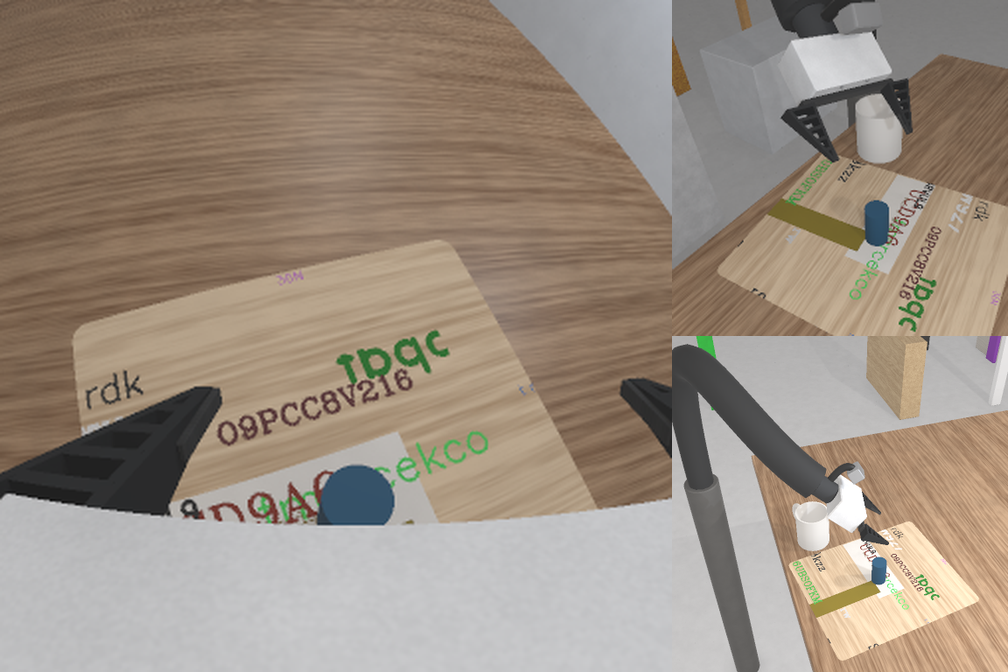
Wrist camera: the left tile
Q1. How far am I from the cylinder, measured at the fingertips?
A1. About 4.0 inches

